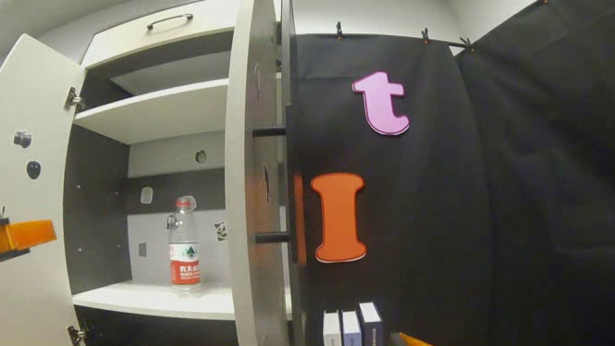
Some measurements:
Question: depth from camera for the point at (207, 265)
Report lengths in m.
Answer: 0.768

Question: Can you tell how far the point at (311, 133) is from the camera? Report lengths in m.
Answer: 1.043

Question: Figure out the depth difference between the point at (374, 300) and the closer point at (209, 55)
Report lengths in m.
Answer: 0.227

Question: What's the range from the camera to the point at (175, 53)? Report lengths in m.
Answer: 0.635

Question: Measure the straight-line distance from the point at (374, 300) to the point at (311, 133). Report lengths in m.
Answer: 0.696

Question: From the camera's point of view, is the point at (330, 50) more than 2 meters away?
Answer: No

